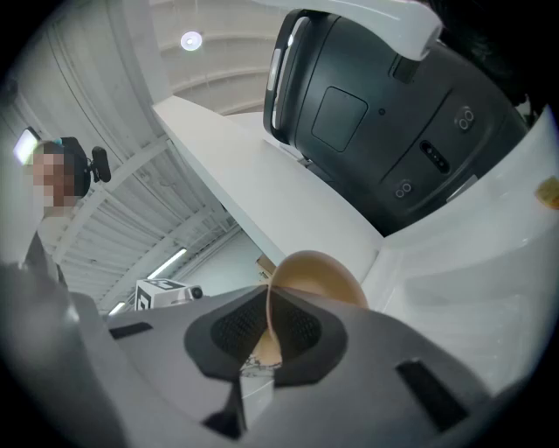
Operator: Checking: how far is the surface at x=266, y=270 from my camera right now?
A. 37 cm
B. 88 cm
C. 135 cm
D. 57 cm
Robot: C.
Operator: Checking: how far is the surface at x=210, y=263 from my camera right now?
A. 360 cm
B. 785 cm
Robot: A.
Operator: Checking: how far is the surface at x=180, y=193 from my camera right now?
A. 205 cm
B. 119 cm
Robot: A.
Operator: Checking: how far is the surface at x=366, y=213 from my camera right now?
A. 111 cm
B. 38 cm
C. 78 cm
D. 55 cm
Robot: B.
